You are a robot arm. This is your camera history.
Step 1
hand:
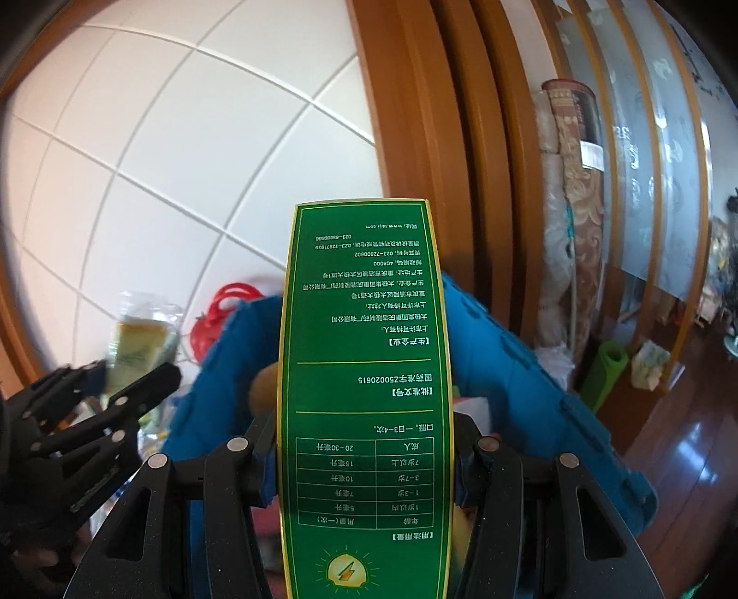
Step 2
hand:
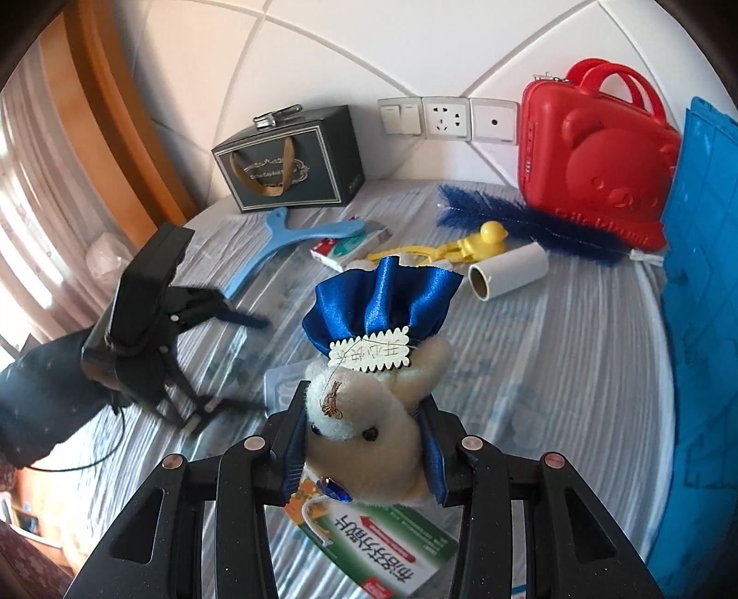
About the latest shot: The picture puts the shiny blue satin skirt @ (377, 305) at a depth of 106 mm.
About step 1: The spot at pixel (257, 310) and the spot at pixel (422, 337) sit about 524 mm from each other.
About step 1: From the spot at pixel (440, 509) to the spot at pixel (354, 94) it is 829 mm.
